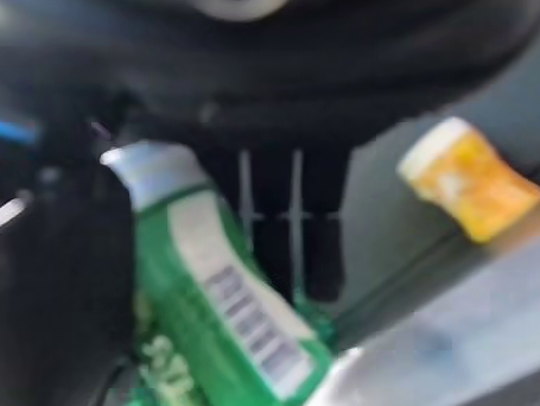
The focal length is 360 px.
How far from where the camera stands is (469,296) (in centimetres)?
12.7

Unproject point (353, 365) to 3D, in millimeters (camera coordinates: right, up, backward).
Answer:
(35, -69, -148)

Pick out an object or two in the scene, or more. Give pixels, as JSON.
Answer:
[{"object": "green bottle", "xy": [221, 329]}]

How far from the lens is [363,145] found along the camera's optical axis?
0.277 feet

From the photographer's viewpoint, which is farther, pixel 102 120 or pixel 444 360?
pixel 444 360

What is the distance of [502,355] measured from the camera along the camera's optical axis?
0.108 metres

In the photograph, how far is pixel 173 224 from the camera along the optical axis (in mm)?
90

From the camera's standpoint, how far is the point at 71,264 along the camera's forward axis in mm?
64

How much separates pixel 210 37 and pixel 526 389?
0.492 feet

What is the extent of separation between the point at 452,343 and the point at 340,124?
92mm

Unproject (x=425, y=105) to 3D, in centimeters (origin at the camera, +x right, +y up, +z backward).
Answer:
(2.9, 1.8, -7.0)

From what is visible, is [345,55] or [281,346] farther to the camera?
[281,346]

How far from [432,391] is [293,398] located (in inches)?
2.35

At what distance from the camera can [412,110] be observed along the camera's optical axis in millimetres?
72

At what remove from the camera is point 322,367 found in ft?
0.305

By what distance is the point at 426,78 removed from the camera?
63 millimetres

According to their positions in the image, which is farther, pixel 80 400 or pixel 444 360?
pixel 444 360

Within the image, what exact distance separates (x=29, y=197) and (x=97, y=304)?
25 mm
